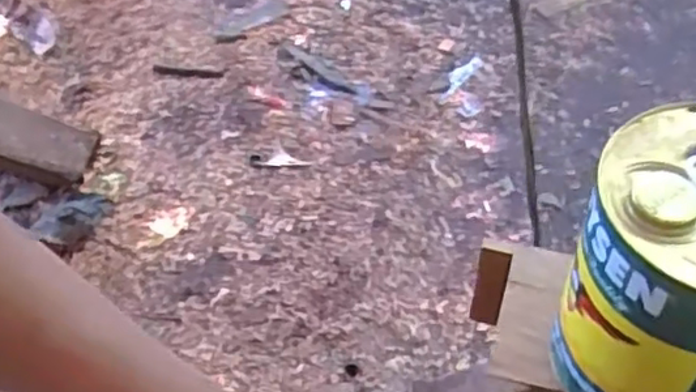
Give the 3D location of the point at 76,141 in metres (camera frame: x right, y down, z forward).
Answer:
(-0.603, -0.119, 1.810)

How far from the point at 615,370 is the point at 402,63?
152.2cm

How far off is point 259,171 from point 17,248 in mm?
1485

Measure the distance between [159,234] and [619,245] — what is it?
4.491 ft

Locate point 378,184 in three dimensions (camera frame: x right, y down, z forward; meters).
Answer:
(0.068, -0.024, 1.785)

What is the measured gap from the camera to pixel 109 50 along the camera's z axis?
6.728ft

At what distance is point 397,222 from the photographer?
173.5 cm

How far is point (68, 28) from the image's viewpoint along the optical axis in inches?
83.28

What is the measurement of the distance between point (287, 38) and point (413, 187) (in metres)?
0.563

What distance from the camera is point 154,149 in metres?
1.891

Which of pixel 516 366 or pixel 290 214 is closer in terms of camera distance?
pixel 516 366

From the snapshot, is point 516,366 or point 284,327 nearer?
point 516,366

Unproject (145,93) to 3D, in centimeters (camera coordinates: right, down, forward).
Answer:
(-48.5, -24.5, 195.2)

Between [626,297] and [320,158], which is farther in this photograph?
[320,158]

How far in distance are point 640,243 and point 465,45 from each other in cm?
164.2

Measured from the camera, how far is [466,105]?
192.9 centimetres

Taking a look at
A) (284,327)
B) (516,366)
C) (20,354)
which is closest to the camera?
(20,354)

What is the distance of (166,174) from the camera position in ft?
6.049

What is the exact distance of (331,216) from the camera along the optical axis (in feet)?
5.724

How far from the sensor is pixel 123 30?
6.837ft

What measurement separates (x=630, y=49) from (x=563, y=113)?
0.237 meters

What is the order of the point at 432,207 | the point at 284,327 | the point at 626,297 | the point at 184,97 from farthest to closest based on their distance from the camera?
the point at 184,97 → the point at 432,207 → the point at 284,327 → the point at 626,297

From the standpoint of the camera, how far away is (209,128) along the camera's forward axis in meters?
1.917
